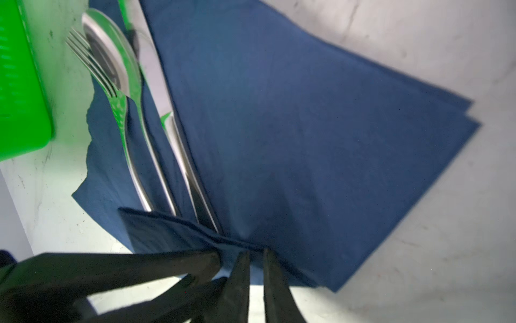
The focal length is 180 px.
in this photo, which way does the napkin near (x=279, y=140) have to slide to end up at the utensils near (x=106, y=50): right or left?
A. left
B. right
A
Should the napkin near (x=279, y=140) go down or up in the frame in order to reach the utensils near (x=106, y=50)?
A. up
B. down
A
